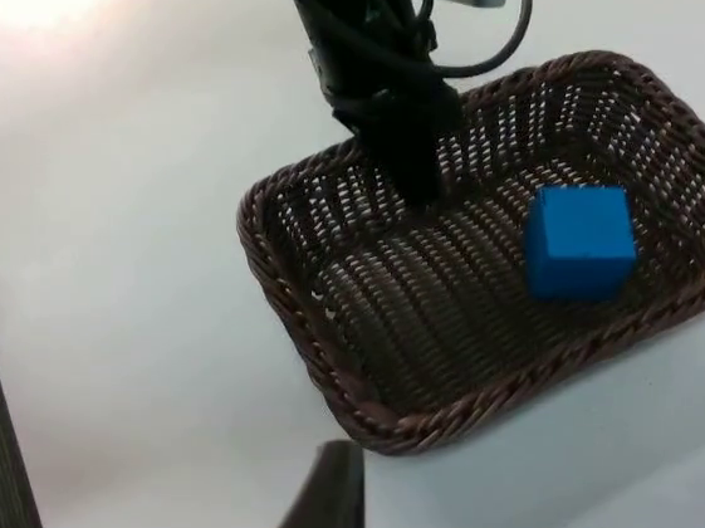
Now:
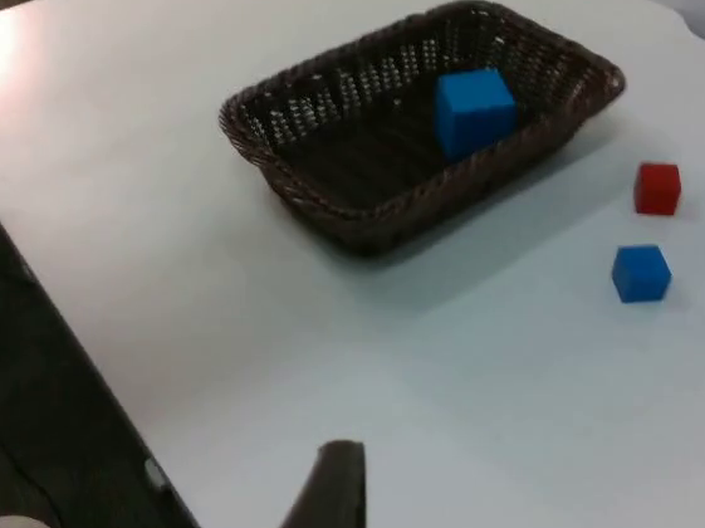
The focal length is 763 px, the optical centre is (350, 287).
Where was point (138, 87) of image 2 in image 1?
[161, 92]
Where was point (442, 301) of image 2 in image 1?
[488, 525]
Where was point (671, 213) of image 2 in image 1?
out of view
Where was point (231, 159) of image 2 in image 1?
hidden
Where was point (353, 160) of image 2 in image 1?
[409, 267]
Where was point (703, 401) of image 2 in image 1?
out of view
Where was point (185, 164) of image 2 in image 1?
[198, 230]
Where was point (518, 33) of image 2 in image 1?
[662, 118]
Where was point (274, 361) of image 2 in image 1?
out of view
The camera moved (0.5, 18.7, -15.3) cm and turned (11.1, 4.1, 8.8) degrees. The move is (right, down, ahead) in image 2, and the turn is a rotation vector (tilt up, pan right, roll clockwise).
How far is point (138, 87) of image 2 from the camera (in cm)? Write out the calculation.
Match in image 1: (161, 92)
Lens distortion: small
Corrected for the turn = (161, 92) rotated by (-11.1, -4.1, -8.8) degrees = (91, 276)
Shift in y = 276 - 87 = 189 px
Pixels from centre = 276 - 287 = -11 px
Depth = (focal length * move down - pixels from centre * move ahead) / shift = (763 * 18.7 - (-11) * (-15.3)) / 189 = (14268.1 - 168.3) / 189 = 14099.8 / 189 = 74.6 cm
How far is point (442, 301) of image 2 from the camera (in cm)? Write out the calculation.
Match in image 1: (488, 525)
Lens distortion: small
Corrected for the turn = (488, 525) rotated by (-11.1, -4.1, -8.8) degrees = (490, 673)
Shift in y = 673 - 301 = 372 px
Pixels from centre = 673 - 287 = 386 px
Depth = (focal length * move down - pixels from centre * move ahead) / shift = (763 * 18.7 - 386 * (-15.3)) / 372 = (14268.1 - (-5905.8)) / 372 = 20173.9 / 372 = 54.2 cm
